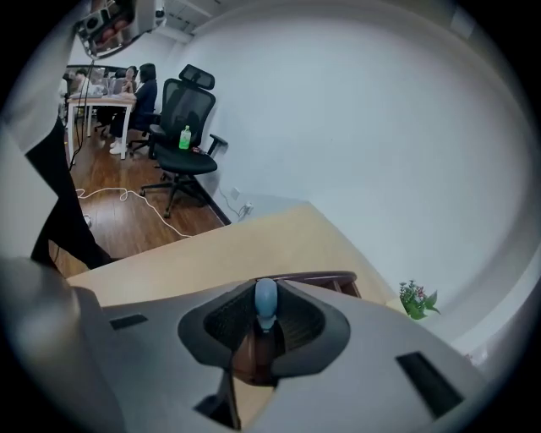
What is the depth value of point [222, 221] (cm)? About 129.2 centimeters
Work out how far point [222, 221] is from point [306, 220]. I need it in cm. About 98.9 centimeters
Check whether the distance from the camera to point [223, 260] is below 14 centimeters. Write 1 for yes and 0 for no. 0
